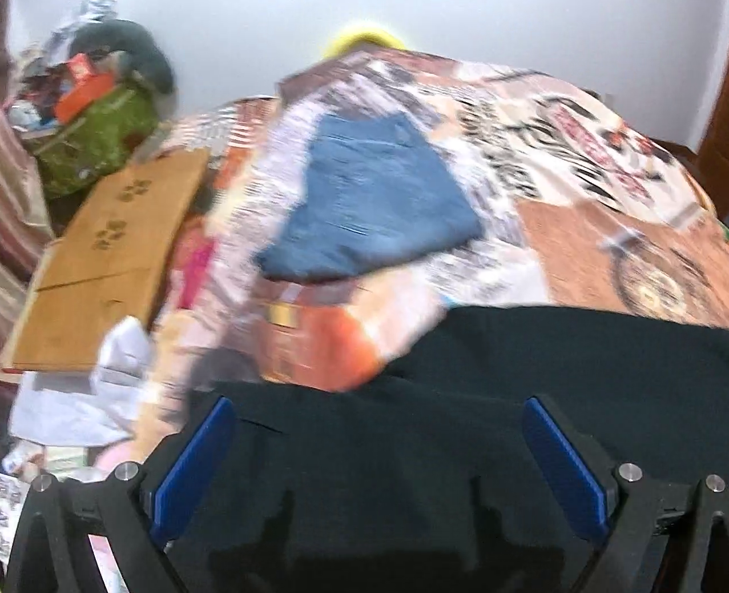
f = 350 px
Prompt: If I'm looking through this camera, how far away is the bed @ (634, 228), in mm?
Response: 328 mm

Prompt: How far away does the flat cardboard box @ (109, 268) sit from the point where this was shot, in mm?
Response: 463 mm

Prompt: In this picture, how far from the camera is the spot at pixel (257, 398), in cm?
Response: 24.9 cm

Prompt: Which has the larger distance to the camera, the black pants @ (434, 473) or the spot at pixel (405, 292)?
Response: the spot at pixel (405, 292)

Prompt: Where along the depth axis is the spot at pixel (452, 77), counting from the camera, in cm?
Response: 60.7 cm

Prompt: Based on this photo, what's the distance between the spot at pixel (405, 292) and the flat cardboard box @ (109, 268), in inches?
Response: 18.8 in

